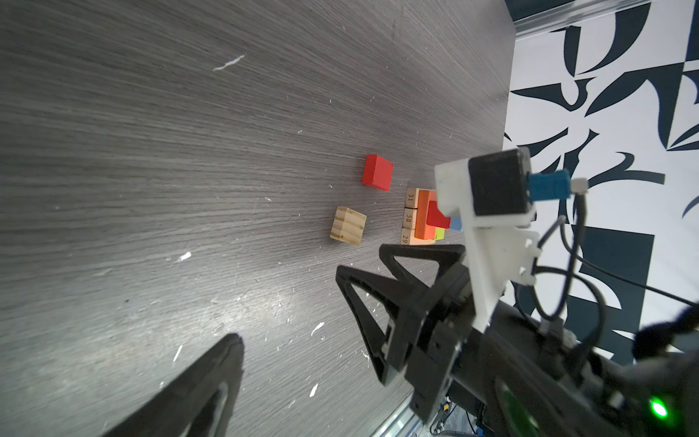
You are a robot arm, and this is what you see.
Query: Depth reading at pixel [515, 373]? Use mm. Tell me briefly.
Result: Close to 73mm.
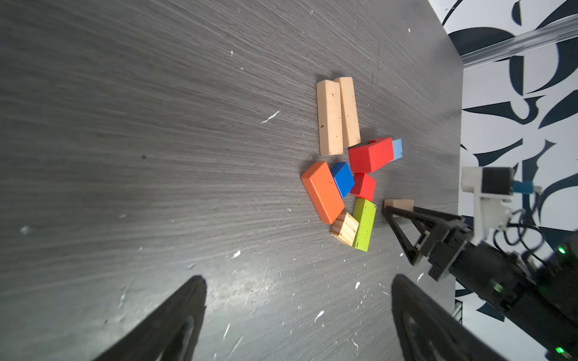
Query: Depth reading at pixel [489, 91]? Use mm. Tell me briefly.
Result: Close to 619mm.
